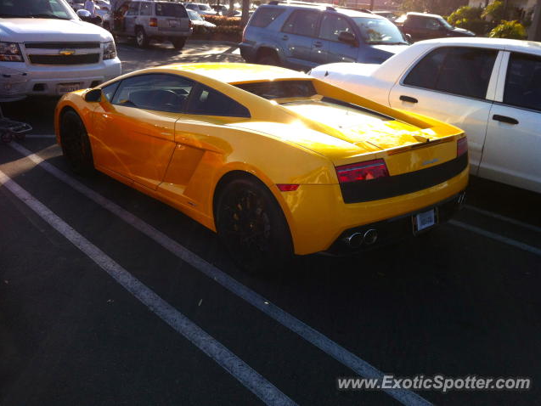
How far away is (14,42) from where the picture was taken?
7.56m

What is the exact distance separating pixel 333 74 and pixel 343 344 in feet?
14.8

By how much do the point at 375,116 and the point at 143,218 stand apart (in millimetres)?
2262

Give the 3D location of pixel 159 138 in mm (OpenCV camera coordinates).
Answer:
(-918, -529, 4456)

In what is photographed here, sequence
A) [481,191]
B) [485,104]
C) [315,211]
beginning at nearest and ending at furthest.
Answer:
[315,211], [485,104], [481,191]

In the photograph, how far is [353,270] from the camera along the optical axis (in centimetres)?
415

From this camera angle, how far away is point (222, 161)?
3.83 m

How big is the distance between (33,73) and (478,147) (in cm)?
601

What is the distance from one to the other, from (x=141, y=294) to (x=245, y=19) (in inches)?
945

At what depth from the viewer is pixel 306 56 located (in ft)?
36.3

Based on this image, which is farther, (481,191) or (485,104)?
(481,191)

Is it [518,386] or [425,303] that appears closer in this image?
[518,386]

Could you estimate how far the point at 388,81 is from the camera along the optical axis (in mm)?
6169

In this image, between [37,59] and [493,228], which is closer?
[493,228]

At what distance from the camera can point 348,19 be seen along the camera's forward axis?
10532 millimetres

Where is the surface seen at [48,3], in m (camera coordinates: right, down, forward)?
(-3.78, -3.39, 9.19)

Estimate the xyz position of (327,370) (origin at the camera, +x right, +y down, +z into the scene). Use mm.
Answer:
(311, 916, 2949)

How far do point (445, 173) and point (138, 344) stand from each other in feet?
7.80

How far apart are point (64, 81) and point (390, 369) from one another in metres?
6.72

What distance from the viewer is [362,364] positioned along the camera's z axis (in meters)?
3.02

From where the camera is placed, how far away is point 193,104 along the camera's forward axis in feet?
14.4

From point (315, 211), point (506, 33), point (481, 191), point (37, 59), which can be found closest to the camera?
point (315, 211)

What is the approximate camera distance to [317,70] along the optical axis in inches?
284
